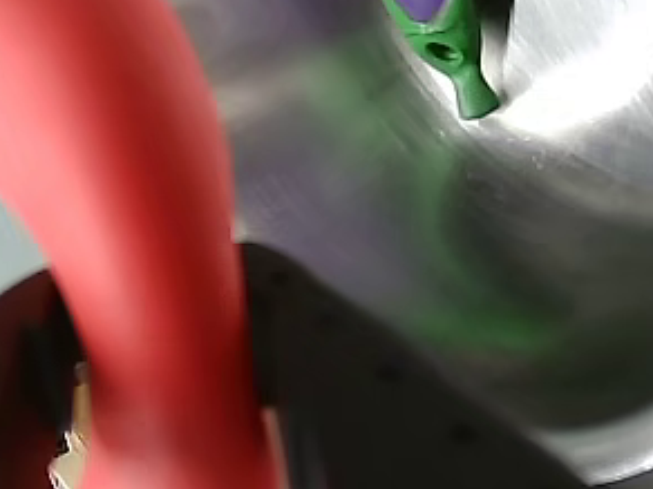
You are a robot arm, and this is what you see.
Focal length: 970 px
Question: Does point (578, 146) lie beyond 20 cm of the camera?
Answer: yep

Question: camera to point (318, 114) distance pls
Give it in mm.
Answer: roughly 275 mm

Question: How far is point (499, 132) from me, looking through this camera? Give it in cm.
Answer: roughly 27.9 cm

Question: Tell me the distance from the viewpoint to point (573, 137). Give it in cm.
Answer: roughly 26.2 cm

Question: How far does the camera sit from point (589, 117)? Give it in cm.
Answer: roughly 25.4 cm

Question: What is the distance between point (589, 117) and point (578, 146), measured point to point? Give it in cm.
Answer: roughly 1.0 cm

